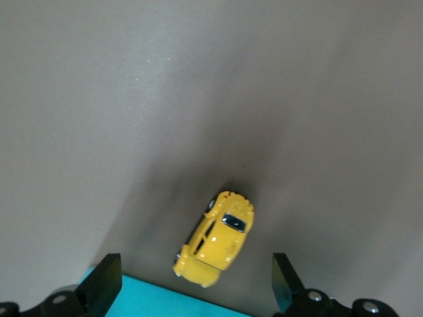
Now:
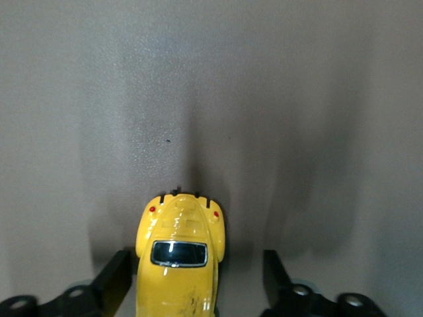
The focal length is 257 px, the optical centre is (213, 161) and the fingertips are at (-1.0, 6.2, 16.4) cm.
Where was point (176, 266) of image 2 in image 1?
[231, 227]
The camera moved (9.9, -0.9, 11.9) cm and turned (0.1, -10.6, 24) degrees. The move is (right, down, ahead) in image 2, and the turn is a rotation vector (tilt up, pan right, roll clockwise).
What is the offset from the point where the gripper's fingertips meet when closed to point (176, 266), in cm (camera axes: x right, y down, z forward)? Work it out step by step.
In image 1: (231, 227)
Lens distortion: small
With the camera's turn undone = (231, 227) rotated by (-0.1, 10.6, -24) degrees = (305, 206)
Disparity in x = 305 - 176 = 129 px
Pixels from centre = 305 - 213 = 92 px
Depth = (focal length × move right - pixels from centre × move ahead) / disparity = (257 × 9.9 - 92 × 11.9) / 129 = (2544.3 - 1094.8) / 129 = 1449.5 / 129 = 11.2 cm
Right of the camera = (x - centre x) × depth / focal length = (176 - 213) × 11.2 / 257 = -1.6 cm
Down from the camera = (y - centre y) × depth / focal length = (266 - 161) × 11.2 / 257 = 4.6 cm
From the fingertips = (right, down, depth) - fingertips = (-1.6, 4.6, 11.2) - (-1.0, 6.2, 16.4) = (-0.6, -1.6, -5.2) cm
Between the fingers? no
